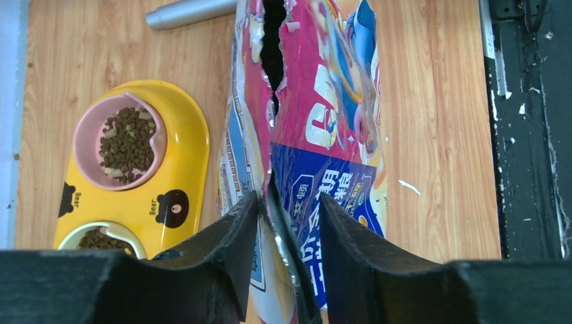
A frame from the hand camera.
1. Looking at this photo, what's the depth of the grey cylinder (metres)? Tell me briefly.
It's 0.429 metres away.
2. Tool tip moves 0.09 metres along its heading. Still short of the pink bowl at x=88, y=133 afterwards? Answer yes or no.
Yes.
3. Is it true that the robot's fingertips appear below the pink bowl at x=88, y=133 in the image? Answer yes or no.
Yes.
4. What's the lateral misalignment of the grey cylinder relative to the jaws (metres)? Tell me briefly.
It comes to 0.178 metres left.
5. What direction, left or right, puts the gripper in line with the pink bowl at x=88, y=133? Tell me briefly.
Hmm, left.
